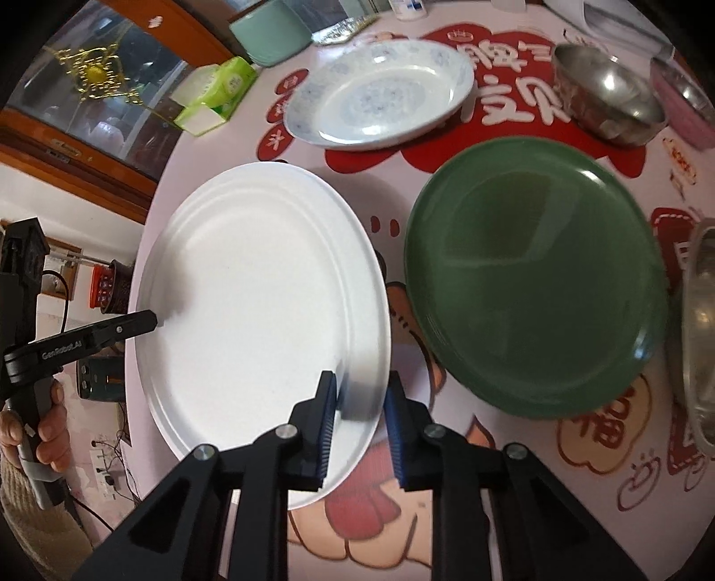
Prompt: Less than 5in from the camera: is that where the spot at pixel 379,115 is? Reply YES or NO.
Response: NO

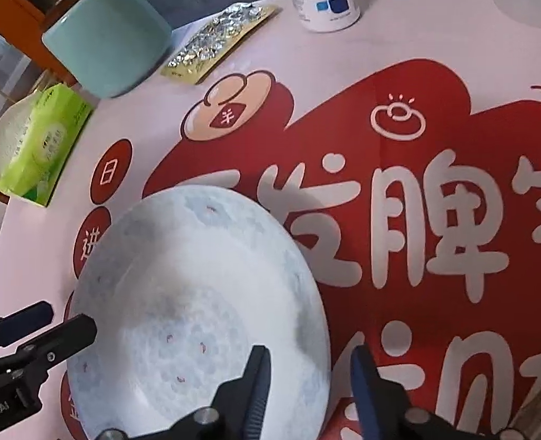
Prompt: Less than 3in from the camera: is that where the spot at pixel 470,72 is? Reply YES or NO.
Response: NO

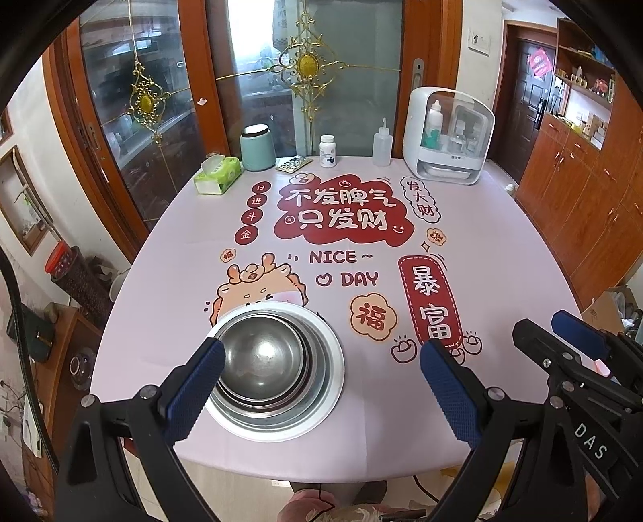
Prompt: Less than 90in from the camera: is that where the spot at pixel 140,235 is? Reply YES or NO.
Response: YES

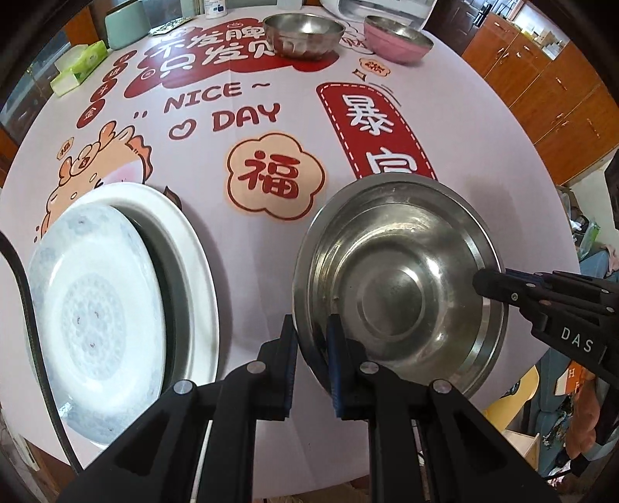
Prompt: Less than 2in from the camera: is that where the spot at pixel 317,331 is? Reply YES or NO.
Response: NO

